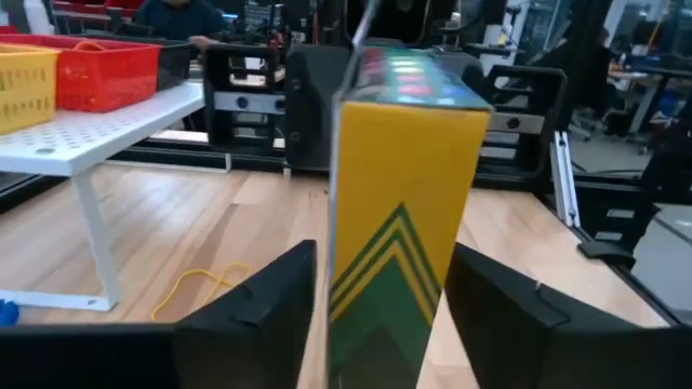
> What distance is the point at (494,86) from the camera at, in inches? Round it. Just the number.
7
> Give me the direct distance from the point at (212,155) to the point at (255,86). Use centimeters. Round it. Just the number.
43
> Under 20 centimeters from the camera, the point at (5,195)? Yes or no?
No
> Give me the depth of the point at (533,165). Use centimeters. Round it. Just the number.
19
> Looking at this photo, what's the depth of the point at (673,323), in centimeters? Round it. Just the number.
33
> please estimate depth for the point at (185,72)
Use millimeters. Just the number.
489
